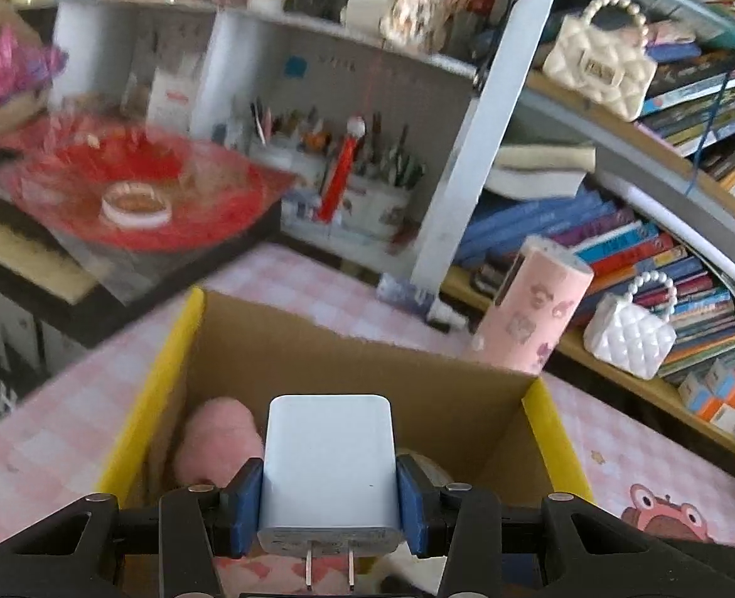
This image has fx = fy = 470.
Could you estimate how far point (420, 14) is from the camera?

roughly 18.6 in

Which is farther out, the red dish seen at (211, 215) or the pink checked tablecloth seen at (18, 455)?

the red dish

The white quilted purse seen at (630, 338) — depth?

roughly 21.9 in

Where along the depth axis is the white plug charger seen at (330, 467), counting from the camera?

roughly 4.8 in

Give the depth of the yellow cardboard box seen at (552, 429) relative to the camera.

roughly 10.9 in

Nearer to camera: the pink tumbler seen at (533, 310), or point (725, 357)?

the pink tumbler seen at (533, 310)

